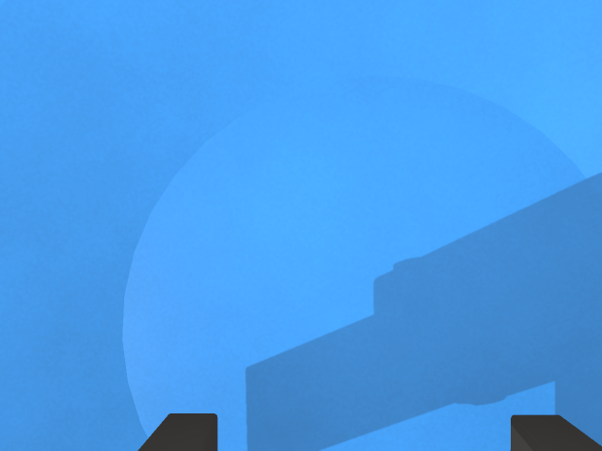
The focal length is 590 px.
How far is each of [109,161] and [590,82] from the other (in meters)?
0.095

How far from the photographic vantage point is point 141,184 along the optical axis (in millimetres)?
121

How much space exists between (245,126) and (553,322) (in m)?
0.075

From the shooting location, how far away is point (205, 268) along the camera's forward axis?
0.403 ft

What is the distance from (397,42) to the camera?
0.382 ft

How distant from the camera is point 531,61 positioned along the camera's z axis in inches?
4.51

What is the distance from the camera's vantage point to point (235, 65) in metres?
0.117

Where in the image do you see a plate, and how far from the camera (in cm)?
[299,221], 12.2 cm

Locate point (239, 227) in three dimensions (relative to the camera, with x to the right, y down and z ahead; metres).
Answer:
(-0.013, 0.000, 0.122)

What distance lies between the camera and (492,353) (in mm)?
122

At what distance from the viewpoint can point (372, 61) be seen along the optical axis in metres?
0.118

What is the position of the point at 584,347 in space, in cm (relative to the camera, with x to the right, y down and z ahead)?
(5.8, 2.5, 12.1)

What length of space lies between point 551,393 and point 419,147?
0.057 metres

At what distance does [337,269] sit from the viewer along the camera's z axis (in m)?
0.122
